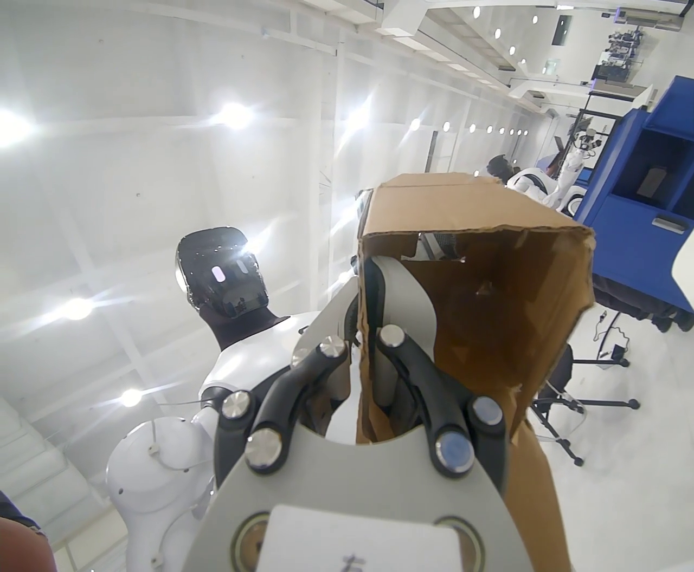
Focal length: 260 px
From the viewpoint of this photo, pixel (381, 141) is 468.1 centimeters away.
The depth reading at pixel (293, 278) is 445.3 centimeters.
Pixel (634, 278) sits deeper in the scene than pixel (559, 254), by 85.6 centimeters.
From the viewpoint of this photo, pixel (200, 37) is 274.4 centimeters away.
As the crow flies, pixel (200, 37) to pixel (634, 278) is 437.9 centimeters.
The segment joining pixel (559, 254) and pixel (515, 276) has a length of 4.0 centimeters.
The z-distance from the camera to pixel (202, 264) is 51.4 centimeters.
